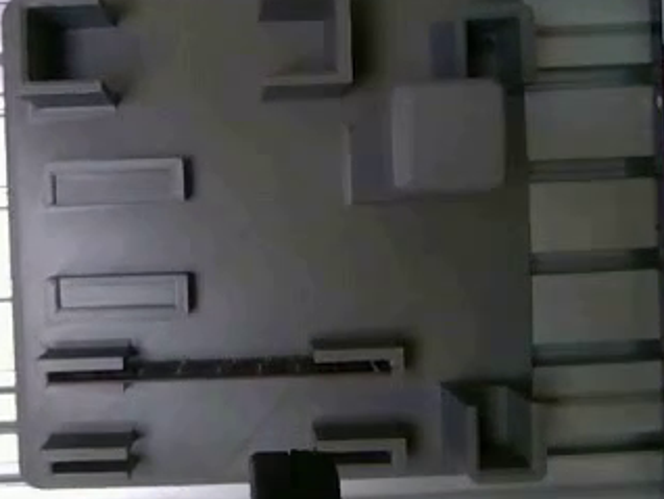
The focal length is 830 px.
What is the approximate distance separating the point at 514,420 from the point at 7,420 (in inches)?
8.27

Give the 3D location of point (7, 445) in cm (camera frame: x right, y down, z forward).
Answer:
(-13.9, 8.4, 34.0)

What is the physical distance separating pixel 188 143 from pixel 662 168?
0.658ft

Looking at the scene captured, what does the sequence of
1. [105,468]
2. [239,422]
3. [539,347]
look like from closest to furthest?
1. [105,468]
2. [239,422]
3. [539,347]

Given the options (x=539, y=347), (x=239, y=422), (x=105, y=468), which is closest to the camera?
(x=105, y=468)

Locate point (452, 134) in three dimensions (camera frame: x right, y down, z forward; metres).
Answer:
(0.029, -0.029, 0.211)

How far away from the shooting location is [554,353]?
36.8cm

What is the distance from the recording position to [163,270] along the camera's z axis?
13.25 inches

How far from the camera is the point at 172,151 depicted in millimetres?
335

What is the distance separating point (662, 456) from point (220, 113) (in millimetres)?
239

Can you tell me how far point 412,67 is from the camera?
34.8cm

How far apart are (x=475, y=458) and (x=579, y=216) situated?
0.380 feet

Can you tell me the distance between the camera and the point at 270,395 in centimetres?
34.5

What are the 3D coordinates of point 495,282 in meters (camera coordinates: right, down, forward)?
(0.067, 0.014, 0.357)

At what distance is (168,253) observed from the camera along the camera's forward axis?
0.337m

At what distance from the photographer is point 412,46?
0.347 m

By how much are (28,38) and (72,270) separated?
0.095 m

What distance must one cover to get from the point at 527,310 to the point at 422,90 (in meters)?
0.174

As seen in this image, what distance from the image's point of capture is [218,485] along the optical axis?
0.347 meters

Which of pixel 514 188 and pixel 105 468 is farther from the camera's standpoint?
pixel 514 188

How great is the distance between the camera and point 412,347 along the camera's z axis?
0.352 metres

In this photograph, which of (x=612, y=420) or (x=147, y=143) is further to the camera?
(x=612, y=420)

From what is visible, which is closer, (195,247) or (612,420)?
(195,247)
